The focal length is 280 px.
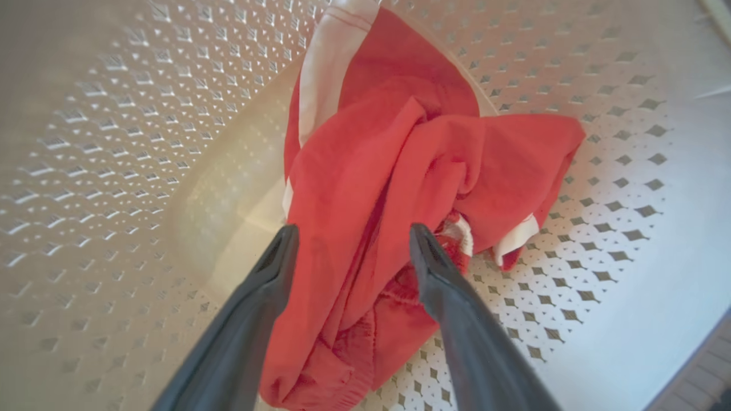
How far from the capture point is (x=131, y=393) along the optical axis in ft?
0.43

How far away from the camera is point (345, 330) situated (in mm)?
164

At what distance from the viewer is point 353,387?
0.524 feet

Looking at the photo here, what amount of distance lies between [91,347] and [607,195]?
0.891 feet

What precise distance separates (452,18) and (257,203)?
174 millimetres

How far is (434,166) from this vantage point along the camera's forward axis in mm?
148

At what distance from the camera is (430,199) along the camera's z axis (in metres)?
0.14

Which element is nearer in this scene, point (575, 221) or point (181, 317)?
point (575, 221)

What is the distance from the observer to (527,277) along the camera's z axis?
0.16 m

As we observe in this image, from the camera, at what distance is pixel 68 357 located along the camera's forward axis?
11.7 centimetres

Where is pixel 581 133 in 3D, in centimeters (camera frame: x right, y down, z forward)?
(11.9, -3.4, 14.8)

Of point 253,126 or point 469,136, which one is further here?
point 253,126

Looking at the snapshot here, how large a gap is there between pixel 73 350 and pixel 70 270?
0.120ft

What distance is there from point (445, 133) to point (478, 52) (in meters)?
0.06

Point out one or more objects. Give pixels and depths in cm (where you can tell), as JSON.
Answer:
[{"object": "clothing", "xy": [399, 149], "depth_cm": 14.5}, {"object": "basket", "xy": [86, 172]}]

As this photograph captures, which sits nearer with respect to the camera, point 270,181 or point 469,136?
point 469,136

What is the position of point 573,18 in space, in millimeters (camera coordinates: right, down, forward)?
(89, -75, 114)

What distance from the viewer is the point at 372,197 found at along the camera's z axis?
0.473 feet
